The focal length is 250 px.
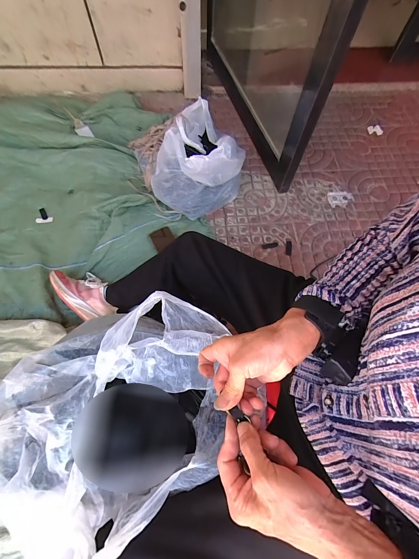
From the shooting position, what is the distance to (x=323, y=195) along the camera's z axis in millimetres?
1074

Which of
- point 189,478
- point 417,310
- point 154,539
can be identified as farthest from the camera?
point 189,478

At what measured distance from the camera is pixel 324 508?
0.693 feet

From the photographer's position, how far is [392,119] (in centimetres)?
133.5

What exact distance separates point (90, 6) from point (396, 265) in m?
1.307

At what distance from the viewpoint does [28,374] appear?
35.4cm

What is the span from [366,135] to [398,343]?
1448 mm

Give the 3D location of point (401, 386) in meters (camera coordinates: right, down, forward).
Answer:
(0.144, 0.080, 0.191)

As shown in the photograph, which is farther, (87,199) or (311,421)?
(87,199)

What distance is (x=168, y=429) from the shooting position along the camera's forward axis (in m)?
0.394

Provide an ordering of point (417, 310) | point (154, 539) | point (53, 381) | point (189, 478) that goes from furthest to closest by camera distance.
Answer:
point (53, 381)
point (189, 478)
point (154, 539)
point (417, 310)

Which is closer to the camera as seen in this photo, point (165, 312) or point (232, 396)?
point (232, 396)

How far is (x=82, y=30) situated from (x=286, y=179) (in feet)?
3.098

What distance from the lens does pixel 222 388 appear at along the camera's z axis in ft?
0.986

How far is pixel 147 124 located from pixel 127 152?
0.612 ft

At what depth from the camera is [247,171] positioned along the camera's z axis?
1.077 meters

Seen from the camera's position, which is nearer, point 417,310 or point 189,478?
point 417,310

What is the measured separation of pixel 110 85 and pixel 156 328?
1.270 metres

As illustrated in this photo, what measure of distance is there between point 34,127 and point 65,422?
110.9 cm

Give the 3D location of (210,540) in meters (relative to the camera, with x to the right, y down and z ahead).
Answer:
(0.001, 0.283, 0.276)

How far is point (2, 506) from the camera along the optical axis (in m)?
0.295

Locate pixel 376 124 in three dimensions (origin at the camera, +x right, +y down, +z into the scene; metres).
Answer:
(0.861, -0.796, 1.312)

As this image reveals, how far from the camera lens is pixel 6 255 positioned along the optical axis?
860mm
